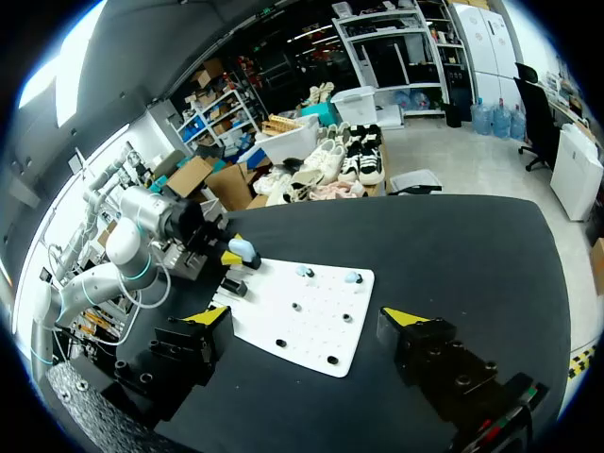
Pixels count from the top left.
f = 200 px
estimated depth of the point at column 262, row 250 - 421 millimetres
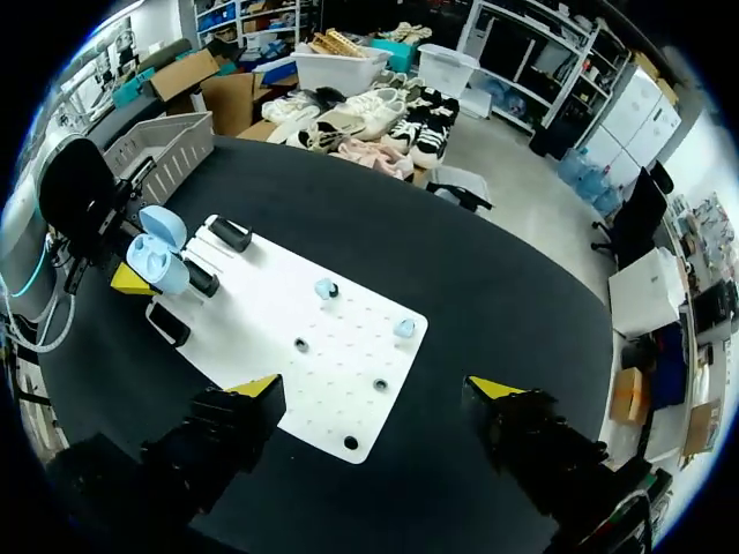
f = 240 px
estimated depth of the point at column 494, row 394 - 77 millimetres
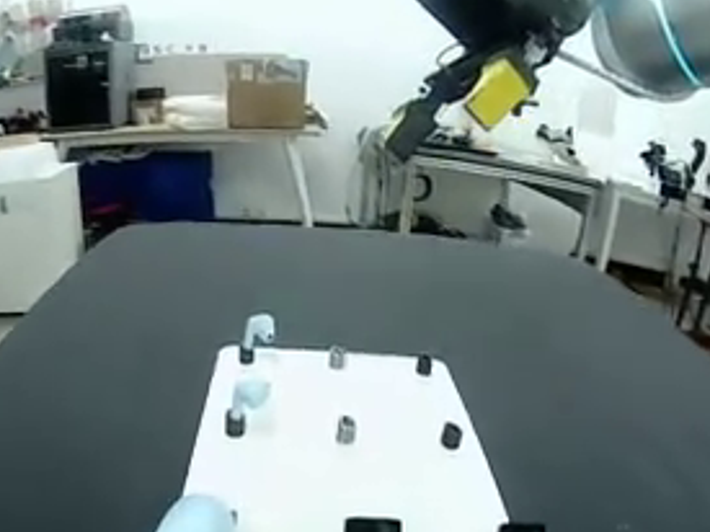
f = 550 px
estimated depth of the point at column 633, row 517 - 264 millimetres
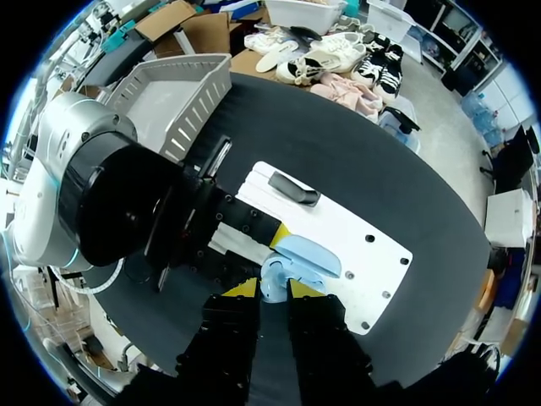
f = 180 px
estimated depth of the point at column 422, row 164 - 246 millimetres
